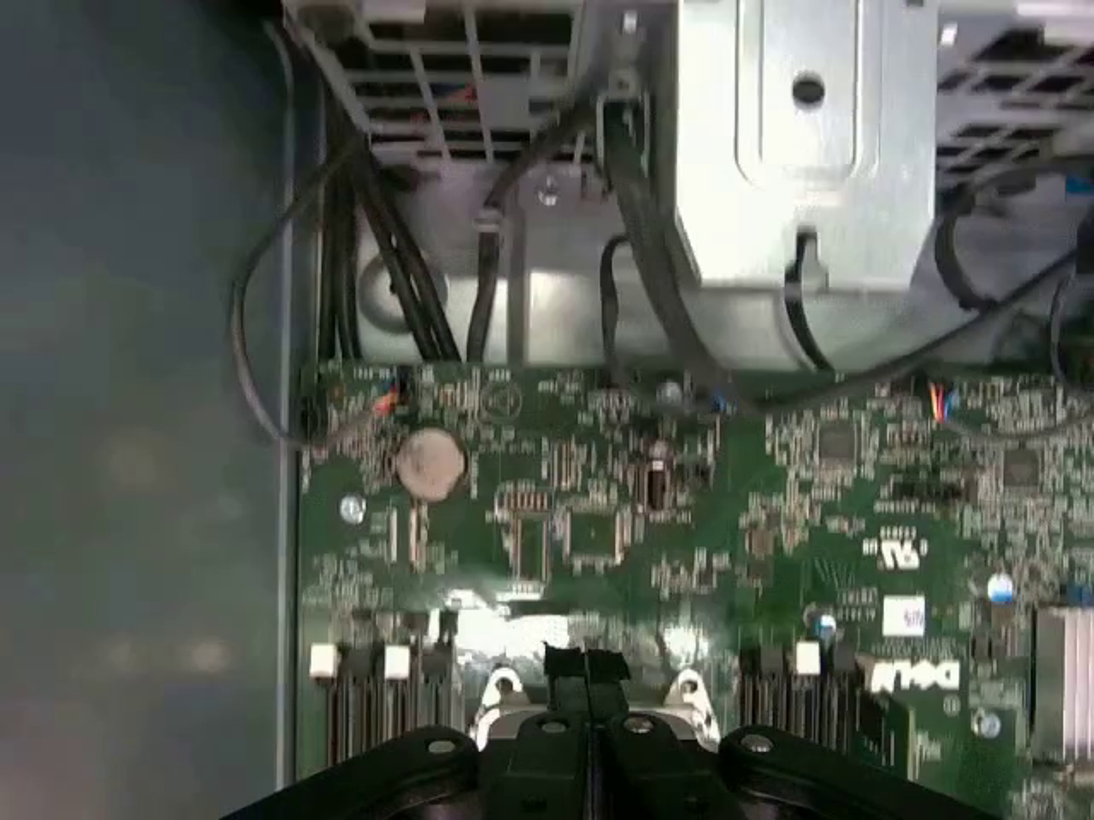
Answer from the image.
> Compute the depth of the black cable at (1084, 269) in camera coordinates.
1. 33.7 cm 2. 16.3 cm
2. 16.3 cm
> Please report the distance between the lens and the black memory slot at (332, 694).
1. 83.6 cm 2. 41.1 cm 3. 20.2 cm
3. 20.2 cm
